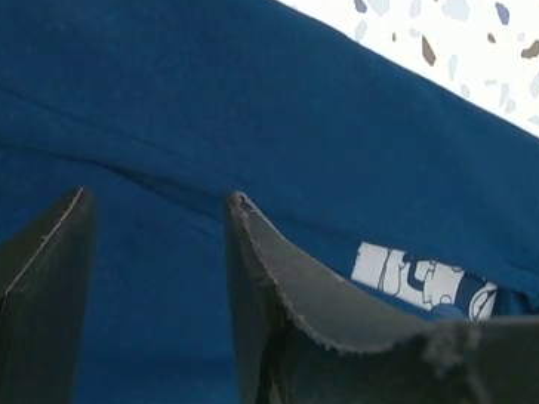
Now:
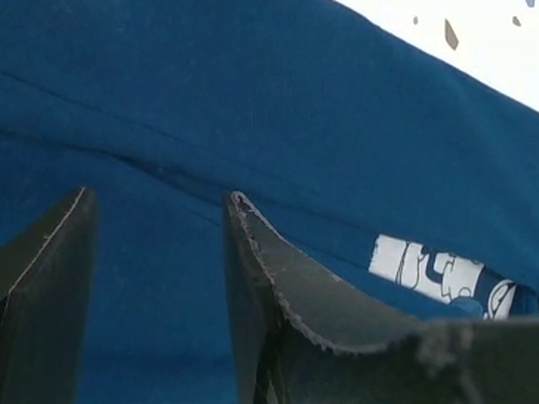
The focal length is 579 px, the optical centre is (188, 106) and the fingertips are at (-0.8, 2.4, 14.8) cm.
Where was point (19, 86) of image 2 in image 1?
[16, 100]
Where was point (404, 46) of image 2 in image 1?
[383, 62]
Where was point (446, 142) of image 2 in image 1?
[425, 153]
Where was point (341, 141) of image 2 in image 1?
[323, 152]
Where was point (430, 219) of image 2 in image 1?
[410, 228]
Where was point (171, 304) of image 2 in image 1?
[160, 308]
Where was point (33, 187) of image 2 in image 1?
[27, 196]
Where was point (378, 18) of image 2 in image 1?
[357, 35]
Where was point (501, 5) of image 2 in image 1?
[476, 22]
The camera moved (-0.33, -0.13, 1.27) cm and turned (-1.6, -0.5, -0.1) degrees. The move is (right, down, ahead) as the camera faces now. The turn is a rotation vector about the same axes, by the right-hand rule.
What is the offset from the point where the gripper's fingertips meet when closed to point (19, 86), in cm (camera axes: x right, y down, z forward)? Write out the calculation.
Match in image 1: (16, 100)
Lens distortion: small
Corrected for the turn = (16, 100) rotated by (1.6, 0.5, 0.1) degrees = (21, 84)
Parallax in x = 21 − 19 = 2 px, too small to triangulate
Estimated depth ≈ 22.1 cm
Right of the camera = (x − centre x) × depth ÷ focal length = (19 − 188) × 22.1 ÷ 579 = -6.5 cm
Down from the camera = (y − centre y) × depth ÷ focal length = (86 − 106) × 22.1 ÷ 579 = -0.8 cm
From the fingertips = (right, down, depth) − fingertips = (-6.5, -0.8, 22.1) − (-0.8, 2.4, 14.8) = (-5.7, -3.2, 7.3) cm
Would closing now pinch that exact spot? no
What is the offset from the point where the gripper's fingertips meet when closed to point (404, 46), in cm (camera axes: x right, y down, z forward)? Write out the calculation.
Match in image 1: (383, 62)
Lens distortion: small
Corrected for the turn = (383, 62) rotated by (1.6, 0.5, 0.1) degrees = (389, 46)
Parallax in x = 389 − 404 = -15 px
Pixels from centre = 389 − 188 = 201 px
Depth = (focal length × move right − pixels from centre × move ahead) ÷ parallax = (579 × (-0.33) − 201 × 1.27) ÷ (-15) = (-191.07 − 255.27) ÷ (-15) = -446.34 ÷ (-15) = 29.8 cm
Right of the camera = (x − centre x) × depth ÷ focal length = (404 − 188) × 29.8 ÷ 579 = 11.1 cm
Down from the camera = (y − centre y) × depth ÷ focal length = (46 − 106) × 29.8 ÷ 579 = -3.1 cm
From the fingertips = (right, down, depth) − fingertips = (11.1, -3.1, 29.8) − (-0.8, 2.4, 14.8) = (11.9, -5.5, 15.0) cm
Would closing now pinch that exact spot? no
